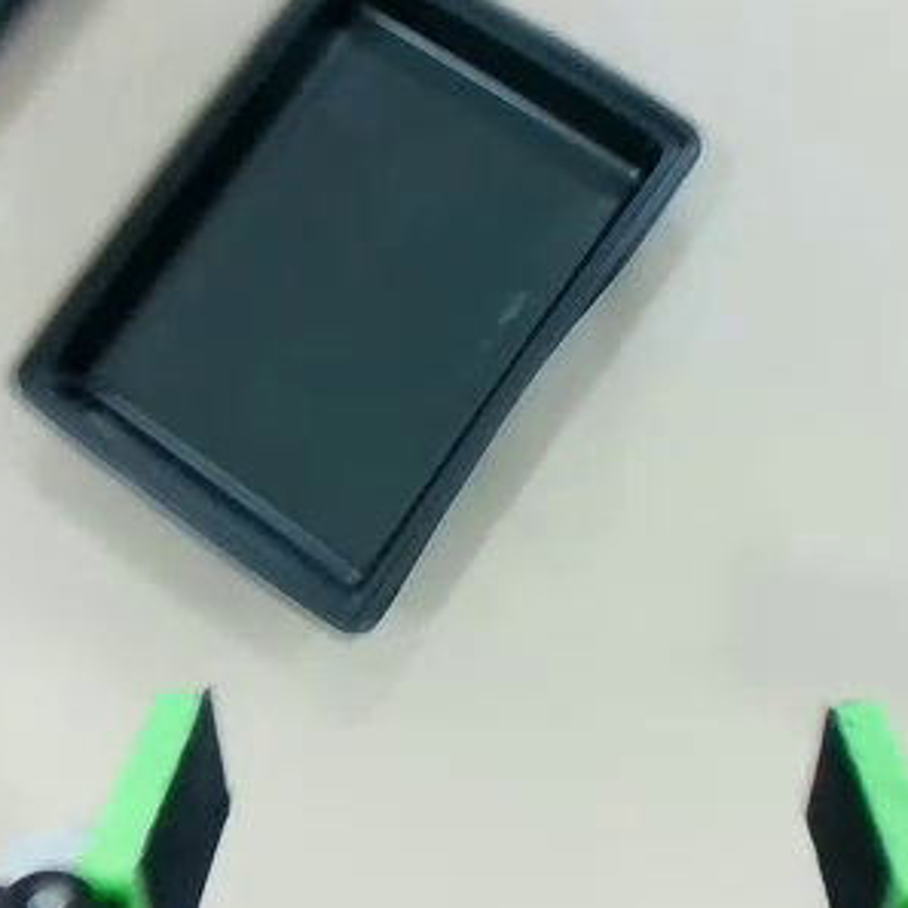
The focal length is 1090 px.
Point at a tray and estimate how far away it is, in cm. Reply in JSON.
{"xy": [298, 343], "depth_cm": 34.9}
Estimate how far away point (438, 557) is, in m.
0.34
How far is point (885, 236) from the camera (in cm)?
35.5
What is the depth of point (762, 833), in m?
0.33
